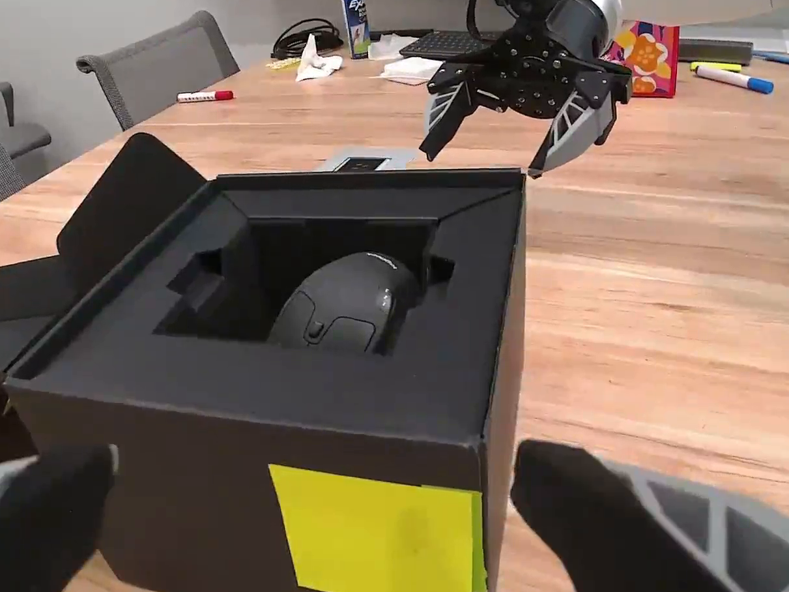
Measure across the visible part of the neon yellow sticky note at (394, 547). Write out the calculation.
Actual size ≈ 7.9 cm
Edge pixels: (286, 533), (483, 560)
Apparent size = √((483 − 286)² + (560 − 533)²) = 199 px
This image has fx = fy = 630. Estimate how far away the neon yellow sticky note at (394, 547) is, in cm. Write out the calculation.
Distance = focal length × actual size / apparent size = 630 × 7.9 / 199 = 25.0 cm
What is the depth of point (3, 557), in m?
0.08
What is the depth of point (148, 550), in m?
0.32
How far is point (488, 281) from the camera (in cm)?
29.2
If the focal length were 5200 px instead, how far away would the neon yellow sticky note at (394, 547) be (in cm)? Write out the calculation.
Distance = focal length × actual size / apparent size = 5200 × 7.9 / 199 = 206.4 cm
